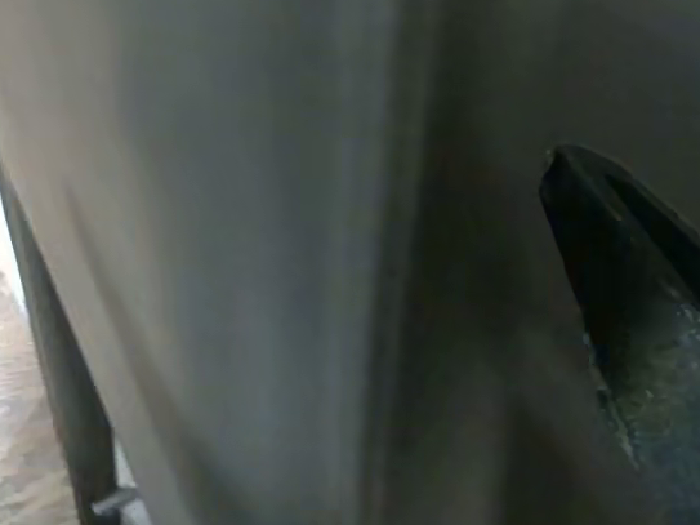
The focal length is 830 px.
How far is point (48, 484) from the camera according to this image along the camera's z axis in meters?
0.81

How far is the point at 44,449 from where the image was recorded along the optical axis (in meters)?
0.84

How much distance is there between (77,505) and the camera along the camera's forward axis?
74.5cm

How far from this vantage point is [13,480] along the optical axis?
0.81 metres

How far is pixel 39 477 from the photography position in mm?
814
